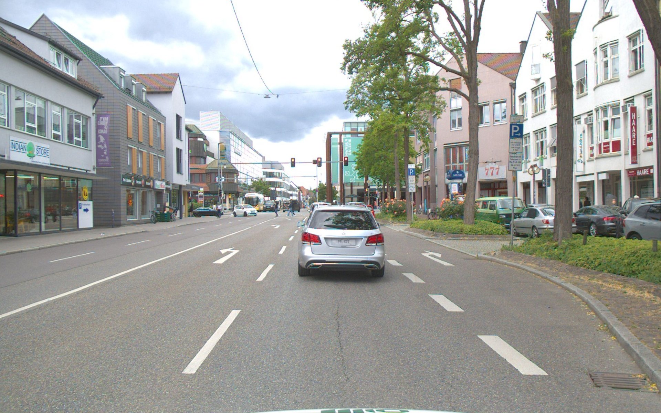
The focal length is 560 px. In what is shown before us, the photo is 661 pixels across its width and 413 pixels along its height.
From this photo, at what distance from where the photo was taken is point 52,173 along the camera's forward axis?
2771 cm

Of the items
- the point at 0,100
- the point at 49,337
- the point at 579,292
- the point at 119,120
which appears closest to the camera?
the point at 49,337

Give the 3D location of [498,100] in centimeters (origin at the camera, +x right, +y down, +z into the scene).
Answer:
(1587, -958, 5437)

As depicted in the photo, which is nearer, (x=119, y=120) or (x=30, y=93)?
(x=30, y=93)

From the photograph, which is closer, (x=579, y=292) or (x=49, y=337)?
(x=49, y=337)

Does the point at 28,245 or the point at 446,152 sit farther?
the point at 446,152

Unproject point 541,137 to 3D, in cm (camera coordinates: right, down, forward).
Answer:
(1651, -500, 4461)

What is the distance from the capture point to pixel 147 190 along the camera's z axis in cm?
4414

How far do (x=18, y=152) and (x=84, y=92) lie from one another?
9811 millimetres

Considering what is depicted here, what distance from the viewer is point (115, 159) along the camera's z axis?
125 ft

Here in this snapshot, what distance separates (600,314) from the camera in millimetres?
7775

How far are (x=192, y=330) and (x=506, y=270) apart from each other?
27.5 ft

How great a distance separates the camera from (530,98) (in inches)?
1818

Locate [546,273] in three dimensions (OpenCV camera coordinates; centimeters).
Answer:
(444, 142, 1173)

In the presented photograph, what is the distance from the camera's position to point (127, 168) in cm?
3942

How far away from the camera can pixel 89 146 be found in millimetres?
33822

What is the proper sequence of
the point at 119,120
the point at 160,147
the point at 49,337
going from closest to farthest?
the point at 49,337 < the point at 119,120 < the point at 160,147

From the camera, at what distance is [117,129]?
1506 inches

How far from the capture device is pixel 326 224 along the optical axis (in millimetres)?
10790

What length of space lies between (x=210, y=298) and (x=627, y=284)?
7.01 metres

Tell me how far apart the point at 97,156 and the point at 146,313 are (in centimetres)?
2911

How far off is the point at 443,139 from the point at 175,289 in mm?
52005

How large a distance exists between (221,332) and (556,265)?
8.43 meters
